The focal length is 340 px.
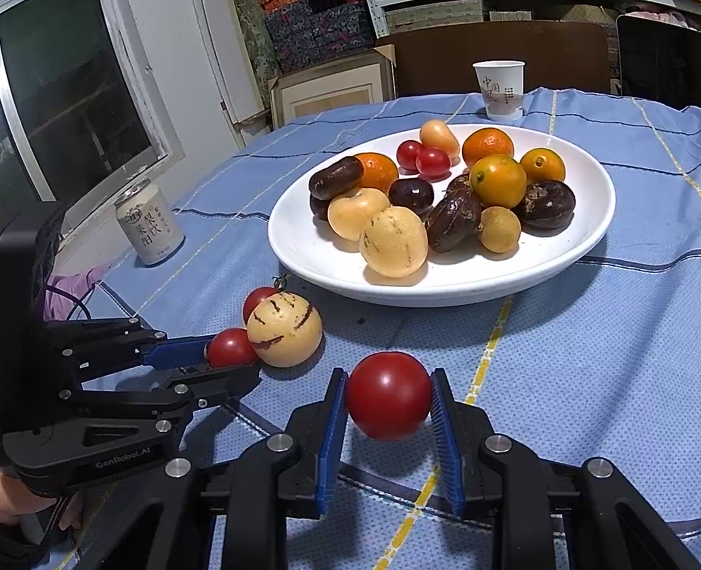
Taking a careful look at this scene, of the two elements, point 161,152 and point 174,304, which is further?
point 161,152

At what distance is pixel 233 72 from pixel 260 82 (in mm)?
168

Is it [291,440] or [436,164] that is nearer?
[291,440]

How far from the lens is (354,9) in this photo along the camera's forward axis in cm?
114.7

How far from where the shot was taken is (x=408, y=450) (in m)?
0.135

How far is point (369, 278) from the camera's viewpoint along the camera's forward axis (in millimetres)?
212

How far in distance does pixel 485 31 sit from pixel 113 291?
1330mm

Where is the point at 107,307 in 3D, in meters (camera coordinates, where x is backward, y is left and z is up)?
(-0.335, 0.293, -0.025)

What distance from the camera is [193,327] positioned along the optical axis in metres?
0.248

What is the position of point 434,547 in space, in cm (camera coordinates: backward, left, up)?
(-9.9, -2.9, -9.9)

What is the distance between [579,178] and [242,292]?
0.275 meters

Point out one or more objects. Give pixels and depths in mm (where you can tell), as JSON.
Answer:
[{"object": "smooth red tomato", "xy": [389, 396], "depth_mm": 106}, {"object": "white plate", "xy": [583, 240]}]

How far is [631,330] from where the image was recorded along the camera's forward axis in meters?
0.132

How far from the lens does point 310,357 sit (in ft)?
0.629

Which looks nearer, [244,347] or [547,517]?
[547,517]

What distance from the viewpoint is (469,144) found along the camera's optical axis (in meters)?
0.263

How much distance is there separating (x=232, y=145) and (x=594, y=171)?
1578 mm

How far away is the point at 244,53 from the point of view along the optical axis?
1.339m
